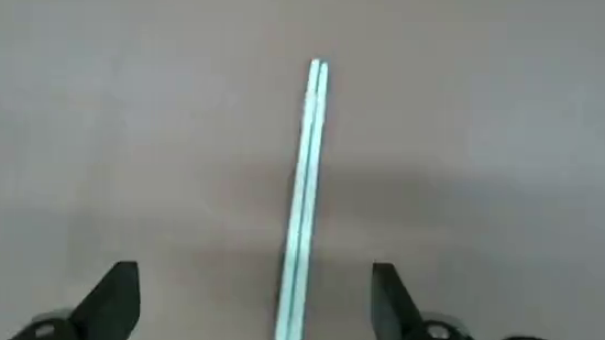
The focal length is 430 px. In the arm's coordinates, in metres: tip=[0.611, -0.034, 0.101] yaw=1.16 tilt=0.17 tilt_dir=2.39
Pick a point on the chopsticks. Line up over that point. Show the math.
Chopsticks: at (300, 217)
Spot straight below the gripper: (259, 223)
Offset right in the picture: about 0.024 m
Offset up in the picture: about 0.004 m
Picture right, in the arm's axes = (cos(yaw), sin(yaw)) = (cos(1.16), sin(1.16)) = (0.399, 0.917)
Picture up, in the arm's axes = (-sin(yaw), cos(yaw)) = (-0.917, 0.399)
Move = offset right * picture right + offset up * picture up = 0.024 * (0.399, 0.917) + 0.004 * (-0.917, 0.399) = (0.006, 0.024) m
Goal = tip + move = (0.611, -0.034) + (0.006, 0.024) = (0.617, -0.010) m
Distance to move = sqrt(0.006^2 + 0.024^2) = 0.025 m
Lined up to begin with (within 0.02 m)? 0.025 >= 0.02, so no
